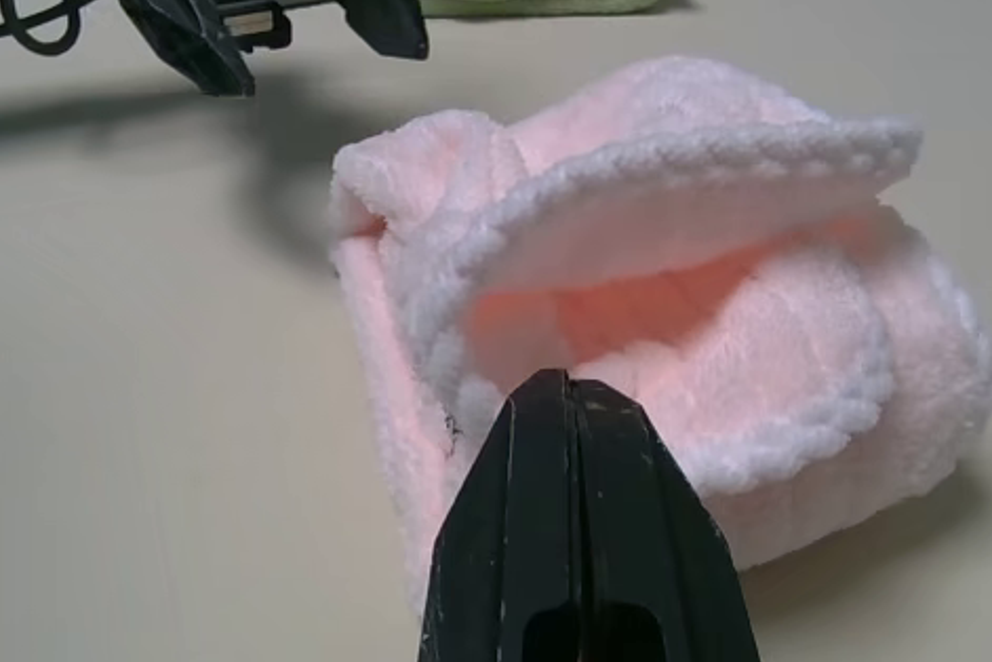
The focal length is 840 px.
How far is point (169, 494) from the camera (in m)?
0.205
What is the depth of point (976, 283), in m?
0.262
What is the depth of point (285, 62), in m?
0.421
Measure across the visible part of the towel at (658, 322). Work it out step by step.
Physical size ≈ 13.9 cm
Endpoints: (368, 389), (937, 259)
Apparent size = √((937 - 368)² + (389 - 259)²) = 584 px
